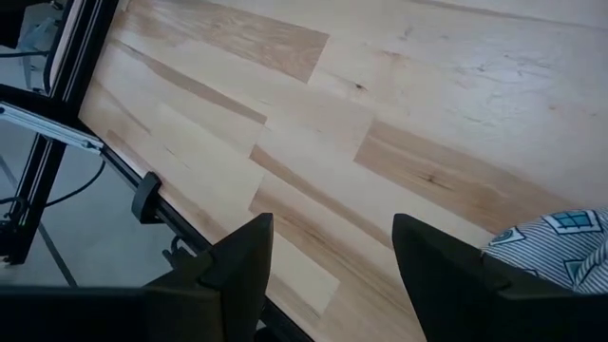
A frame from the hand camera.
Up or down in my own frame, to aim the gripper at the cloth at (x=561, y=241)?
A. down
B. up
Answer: A.
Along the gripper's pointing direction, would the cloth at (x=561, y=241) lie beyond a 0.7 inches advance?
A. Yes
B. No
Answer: A.
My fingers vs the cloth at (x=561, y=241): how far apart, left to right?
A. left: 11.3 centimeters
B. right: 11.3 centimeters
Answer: B.
